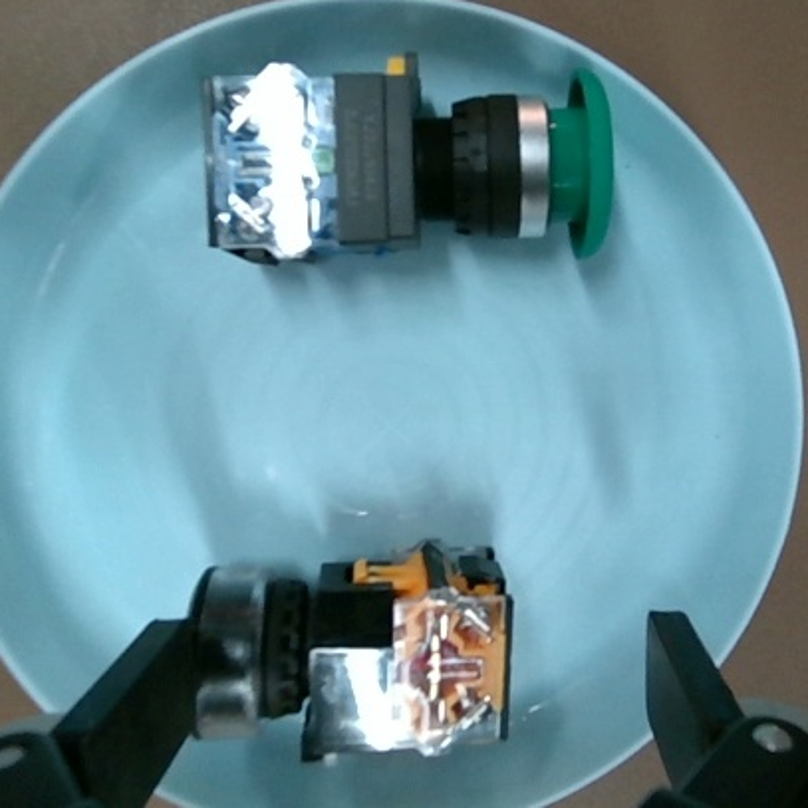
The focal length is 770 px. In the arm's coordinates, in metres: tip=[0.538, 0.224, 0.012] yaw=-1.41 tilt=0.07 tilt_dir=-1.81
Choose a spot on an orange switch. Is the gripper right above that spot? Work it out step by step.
Orange switch: pixel (396, 650)
Where the gripper would land: (424, 631)
Error right in the picture ≈ -0.006 m
Error up in the picture ≈ 0.002 m
Picture right, in the arm's axes = (cos(yaw), sin(yaw)) = (cos(-1.41), sin(-1.41)) = (0.160, -0.987)
Picture up, in the arm's axes = (-sin(yaw), cos(yaw)) = (0.987, 0.160)
Move = error right * picture right + error up * picture up = -0.006 * (0.160, -0.987) + 0.002 * (0.987, 0.160) = (0.001, 0.006) m
Goal = tip + move = (0.538, 0.224) + (0.001, 0.006) = (0.539, 0.230) m
Distance to move = sqrt(0.001^2 + 0.006^2) = 0.006 m
Lined up (within 0.02 m)? 0.006 < 0.02, so yes
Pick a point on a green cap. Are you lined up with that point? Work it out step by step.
Green cap: pixel (590, 165)
Where the gripper would land: (424, 631)
Error right in the picture ≈ 0.035 m
Error up in the picture ≈ 0.096 m
Picture right, in the arm's axes = (cos(yaw), sin(yaw)) = (cos(-1.41), sin(-1.41)) = (0.160, -0.987)
Picture up, in the arm's axes = (-sin(yaw), cos(yaw)) = (0.987, 0.160)
Move = error right * picture right + error up * picture up = 0.035 * (0.160, -0.987) + 0.096 * (0.987, 0.160) = (0.100, -0.019) m
Goal = tip + move = (0.538, 0.224) + (0.100, -0.019) = (0.638, 0.205) m
Distance to move = sqrt(0.100^2 + (-0.019)^2) = 0.102 m
Lined up (within 0.02 m)? 0.102 >= 0.02, so no
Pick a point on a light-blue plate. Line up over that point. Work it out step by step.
Light-blue plate: pixel (30, 352)
Where the gripper would land: (424, 631)
Error right in the picture ≈ -0.085 m
Error up in the picture ≈ 0.060 m
Picture right, in the arm's axes = (cos(yaw), sin(yaw)) = (cos(-1.41), sin(-1.41)) = (0.160, -0.987)
Picture up, in the arm's axes = (-sin(yaw), cos(yaw)) = (0.987, 0.160)
Move = error right * picture right + error up * picture up = -0.085 * (0.160, -0.987) + 0.060 * (0.987, 0.160) = (0.046, 0.093) m
Goal = tip + move = (0.538, 0.224) + (0.046, 0.093) = (0.584, 0.317) m
Distance to move = sqrt(0.046^2 + 0.093^2) = 0.104 m
Already lined up (within 0.02 m)? 0.104 >= 0.02, so no
